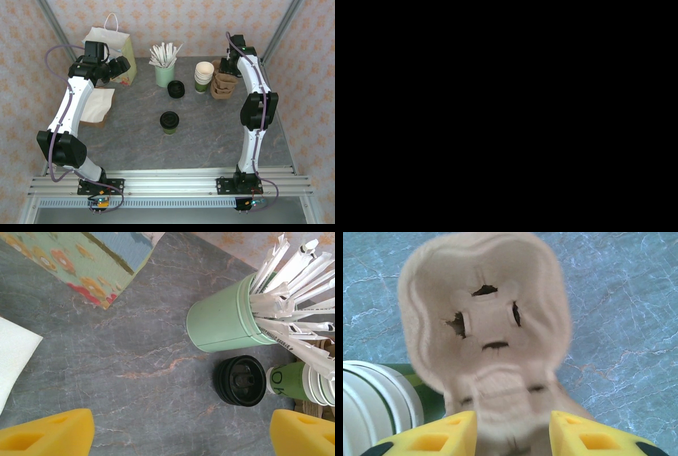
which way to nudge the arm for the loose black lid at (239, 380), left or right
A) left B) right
B
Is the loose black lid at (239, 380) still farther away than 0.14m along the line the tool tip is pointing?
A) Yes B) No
A
